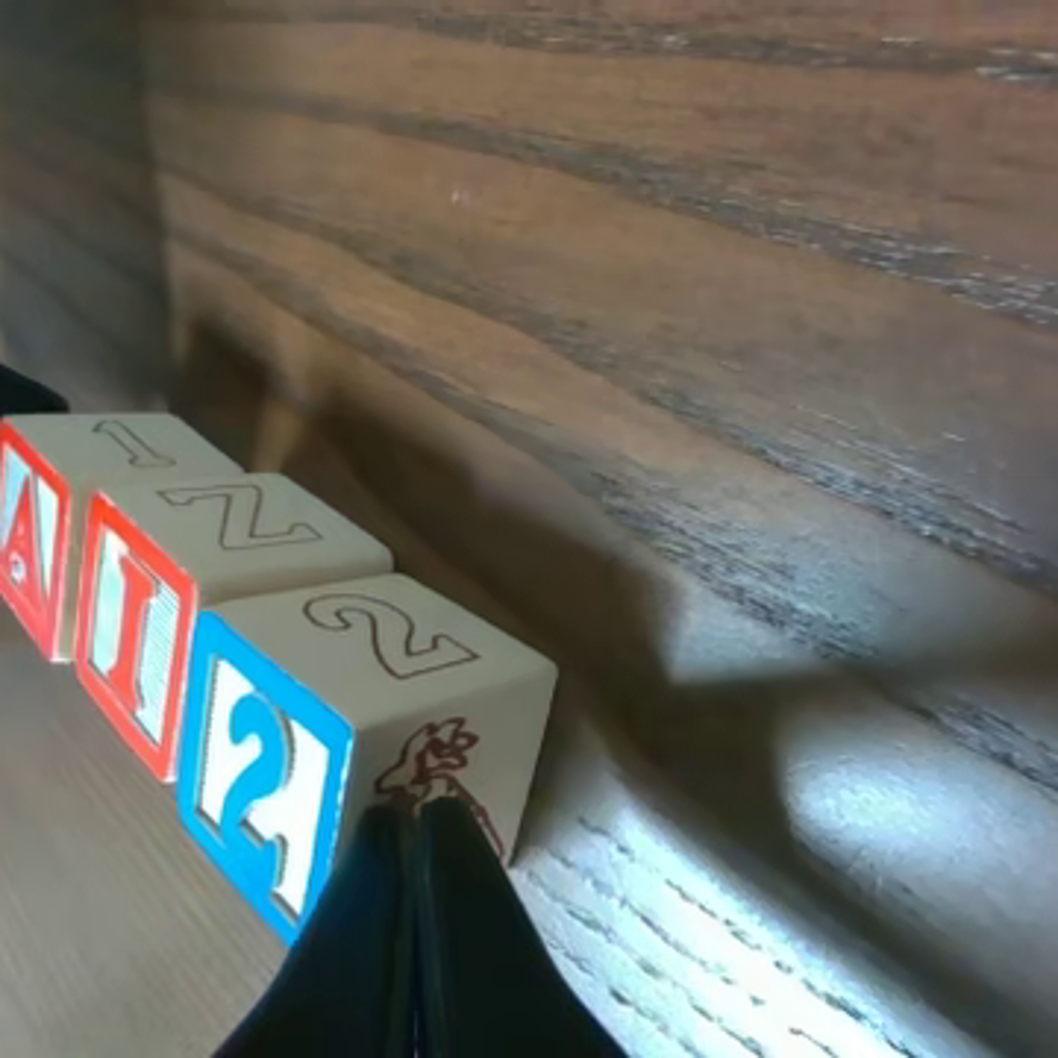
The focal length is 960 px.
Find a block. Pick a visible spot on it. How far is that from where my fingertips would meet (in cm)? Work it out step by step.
Where the fingertips would meet: pixel (400, 875), depth ≈ 9.5 cm
Block: pixel (368, 700), depth ≈ 9.3 cm
Forward = object depth - fingertip depth = 9.3 - 9.5 = -0.2 cm
Right of the fingertips ≈ -0.3 cm
Down from the fingertips ≈ -1.8 cm
Total distance = sqrt(forward^2 + right^2 + down^2) = sqrt((-0.2)^2 + (-0.3)^2 + (-1.8)^2) = 1.8 cm
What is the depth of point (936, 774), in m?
0.079
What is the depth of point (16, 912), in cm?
26.3
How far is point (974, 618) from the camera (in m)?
0.076
